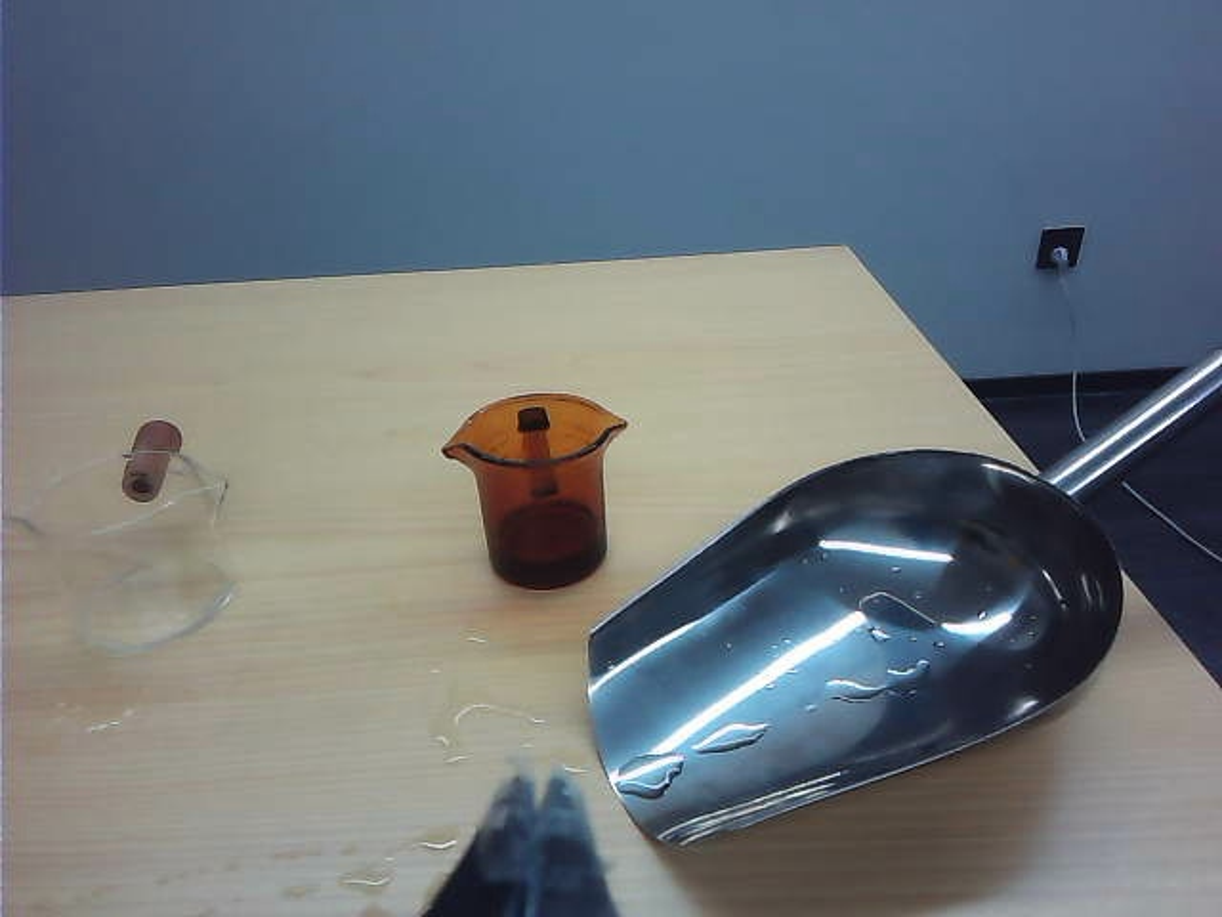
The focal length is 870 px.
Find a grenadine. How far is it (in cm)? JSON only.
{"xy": [548, 554], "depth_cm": 34.1}
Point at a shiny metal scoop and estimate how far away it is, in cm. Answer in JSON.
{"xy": [860, 640], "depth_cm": 30.1}
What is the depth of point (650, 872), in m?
0.24
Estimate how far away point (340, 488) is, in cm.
42.3
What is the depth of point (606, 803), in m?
0.26
